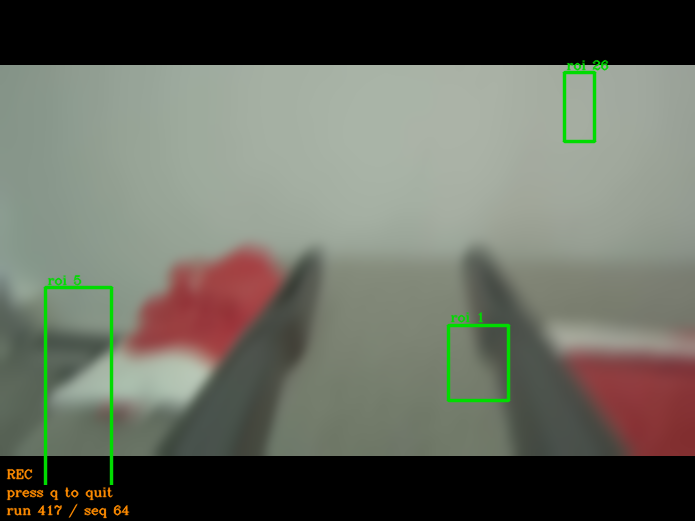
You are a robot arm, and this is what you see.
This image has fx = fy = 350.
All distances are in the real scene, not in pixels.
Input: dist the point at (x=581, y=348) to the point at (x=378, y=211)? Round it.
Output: 17 inches
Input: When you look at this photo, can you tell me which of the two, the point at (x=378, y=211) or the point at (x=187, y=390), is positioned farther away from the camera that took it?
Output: the point at (x=378, y=211)
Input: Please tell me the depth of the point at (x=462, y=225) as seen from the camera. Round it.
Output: 24 inches
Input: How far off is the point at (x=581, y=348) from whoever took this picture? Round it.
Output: 10 inches
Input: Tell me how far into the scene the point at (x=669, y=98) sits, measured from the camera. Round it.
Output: 19 inches
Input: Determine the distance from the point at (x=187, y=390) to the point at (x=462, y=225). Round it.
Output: 20 inches
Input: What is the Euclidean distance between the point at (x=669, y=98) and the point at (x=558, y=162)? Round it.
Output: 7 inches
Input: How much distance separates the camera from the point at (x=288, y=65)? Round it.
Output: 22 inches
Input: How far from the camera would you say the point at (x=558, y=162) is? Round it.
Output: 21 inches
